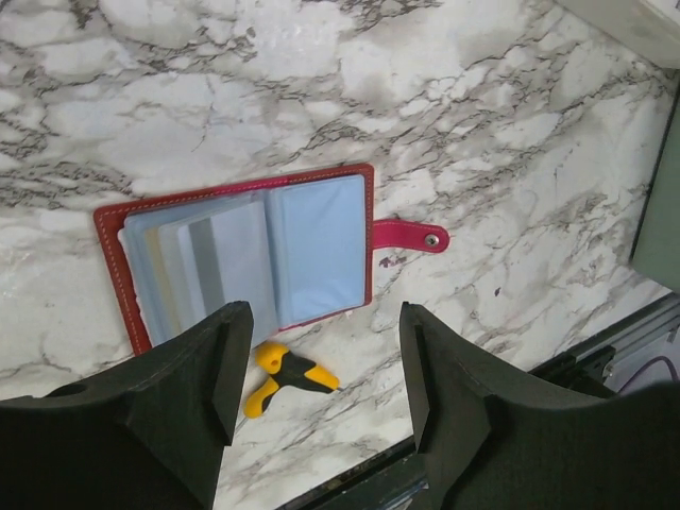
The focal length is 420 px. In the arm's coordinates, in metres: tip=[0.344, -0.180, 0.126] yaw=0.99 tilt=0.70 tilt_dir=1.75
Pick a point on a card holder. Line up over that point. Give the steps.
Card holder: at (284, 243)
Where the gripper would land: (237, 233)
Error right in the image ≈ 0.029 m
Error up in the image ≈ -0.013 m
Image right, in the arm's axes = (cos(yaw), sin(yaw)) = (cos(0.99), sin(0.99)) = (0.549, 0.836)
Image up, in the arm's axes = (-sin(yaw), cos(yaw)) = (-0.836, 0.549)
Move = error right × image right + error up × image up = 0.029 × (0.549, 0.836) + (-0.013) × (-0.836, 0.549) = (0.027, 0.017) m
Goal = tip + move = (0.344, -0.180) + (0.027, 0.017) = (0.371, -0.163) m
Distance to move = √(0.027² + 0.017²) = 0.032 m
Lined up to begin with (within 0.02 m)? 0.032 ≥ 0.02, so no
